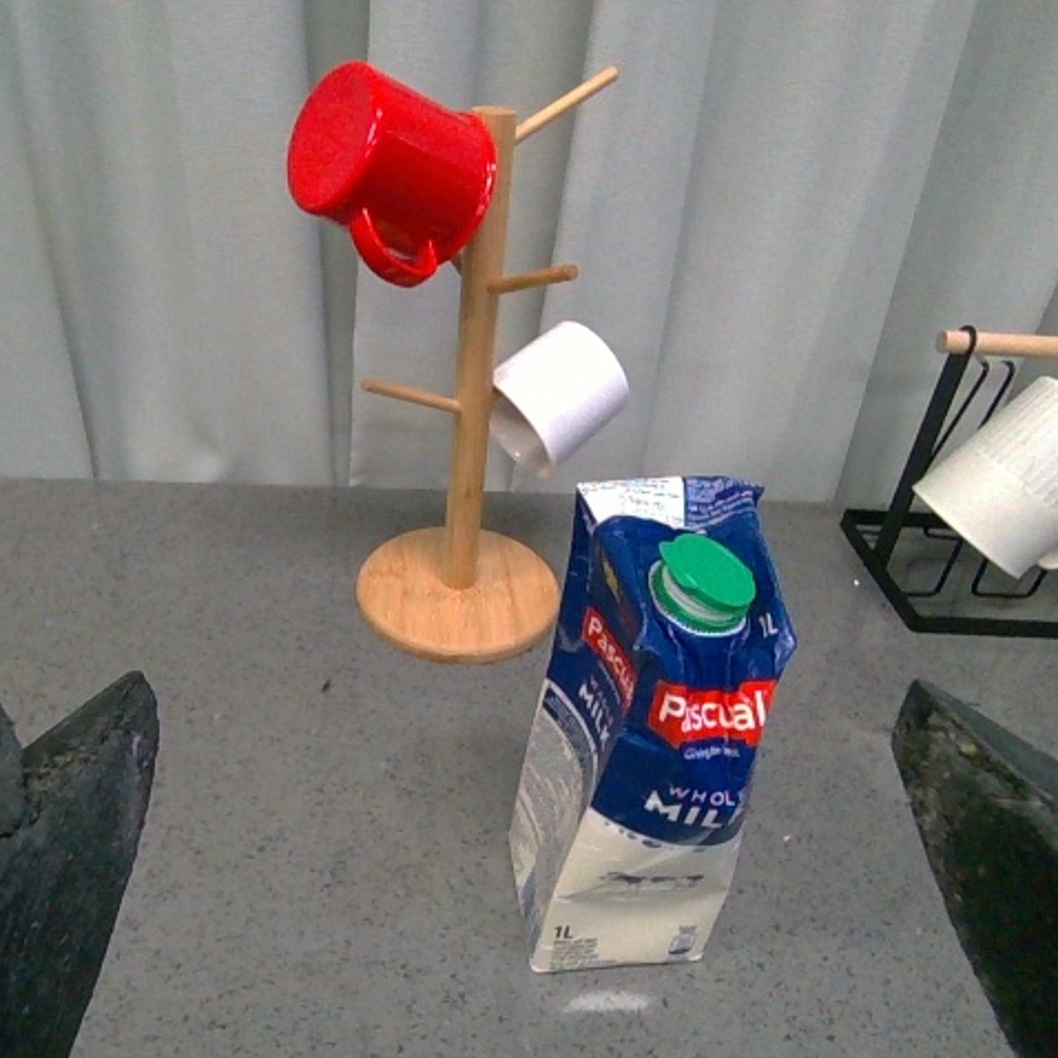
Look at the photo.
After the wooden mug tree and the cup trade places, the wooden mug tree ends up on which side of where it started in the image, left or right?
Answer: right
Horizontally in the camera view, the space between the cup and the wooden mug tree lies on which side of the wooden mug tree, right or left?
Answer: right
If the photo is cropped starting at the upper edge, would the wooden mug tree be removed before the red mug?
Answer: no
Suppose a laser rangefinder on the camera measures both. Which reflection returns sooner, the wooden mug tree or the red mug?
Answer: the red mug
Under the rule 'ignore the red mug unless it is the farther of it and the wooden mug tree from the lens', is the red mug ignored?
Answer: yes
